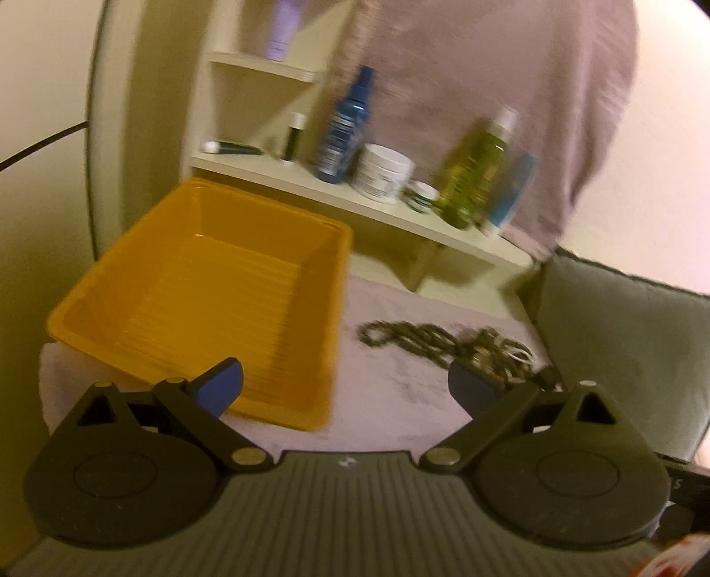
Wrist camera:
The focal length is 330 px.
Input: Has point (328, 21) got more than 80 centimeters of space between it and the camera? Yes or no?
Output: no
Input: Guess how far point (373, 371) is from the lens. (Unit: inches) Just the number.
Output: 14.0
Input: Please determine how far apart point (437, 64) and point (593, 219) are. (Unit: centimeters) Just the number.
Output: 47.2
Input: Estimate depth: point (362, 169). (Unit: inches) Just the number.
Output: 16.4
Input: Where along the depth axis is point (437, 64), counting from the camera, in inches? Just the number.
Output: 14.6
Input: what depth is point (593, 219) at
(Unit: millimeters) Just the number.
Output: 552
